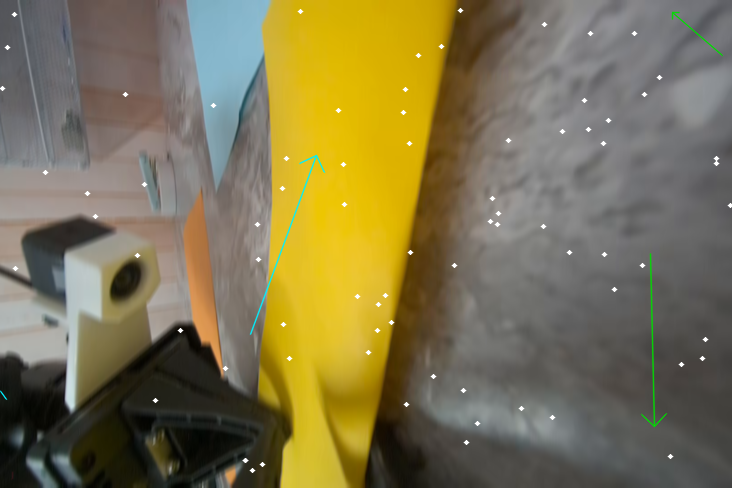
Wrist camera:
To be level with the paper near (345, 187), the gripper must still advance 2 centimetres.
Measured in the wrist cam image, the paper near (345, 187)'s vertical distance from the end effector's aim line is 7 centimetres up.
